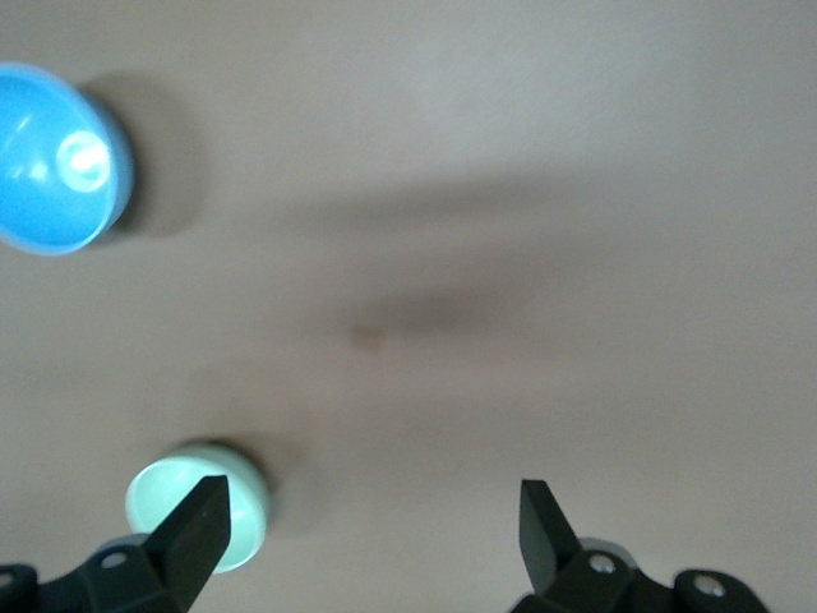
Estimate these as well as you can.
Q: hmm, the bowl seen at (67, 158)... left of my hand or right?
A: Left
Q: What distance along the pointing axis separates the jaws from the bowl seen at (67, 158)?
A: 0.269 m
